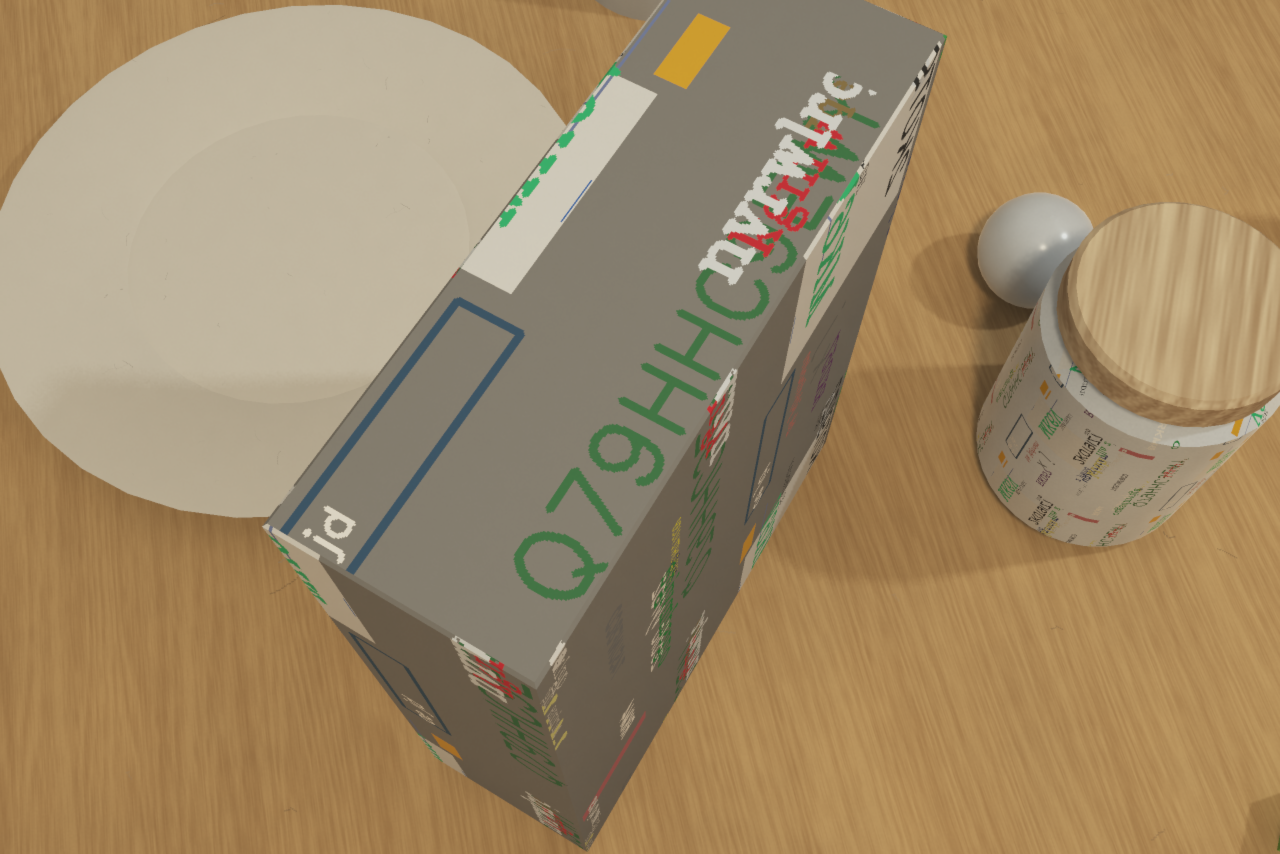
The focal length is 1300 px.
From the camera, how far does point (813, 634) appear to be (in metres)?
0.444

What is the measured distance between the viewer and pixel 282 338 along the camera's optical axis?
0.489 m

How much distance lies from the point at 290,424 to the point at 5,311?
0.118 metres

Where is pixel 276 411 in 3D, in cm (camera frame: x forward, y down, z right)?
(47.5, -0.6, -13.3)

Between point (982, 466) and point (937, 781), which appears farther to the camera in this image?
point (982, 466)

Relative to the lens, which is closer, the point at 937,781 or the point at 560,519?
the point at 560,519

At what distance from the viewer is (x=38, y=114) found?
54.0cm

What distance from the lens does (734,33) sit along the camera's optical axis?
28.1 cm

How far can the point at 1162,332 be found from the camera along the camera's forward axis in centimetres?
36.8

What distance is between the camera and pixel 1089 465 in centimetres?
40.1

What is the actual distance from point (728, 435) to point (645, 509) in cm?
4.5

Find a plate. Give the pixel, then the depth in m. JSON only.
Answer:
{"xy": [249, 240], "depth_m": 0.508}

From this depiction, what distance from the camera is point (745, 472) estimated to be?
1.061ft

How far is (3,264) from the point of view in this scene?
1.614 feet

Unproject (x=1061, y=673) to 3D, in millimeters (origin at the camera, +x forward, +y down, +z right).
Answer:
(437, 83, 142)

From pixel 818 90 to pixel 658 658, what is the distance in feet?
0.501

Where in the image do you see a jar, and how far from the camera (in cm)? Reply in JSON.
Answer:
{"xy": [1135, 374], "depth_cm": 36.2}

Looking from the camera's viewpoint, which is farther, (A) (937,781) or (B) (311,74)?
(B) (311,74)

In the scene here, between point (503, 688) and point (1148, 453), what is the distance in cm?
22.9
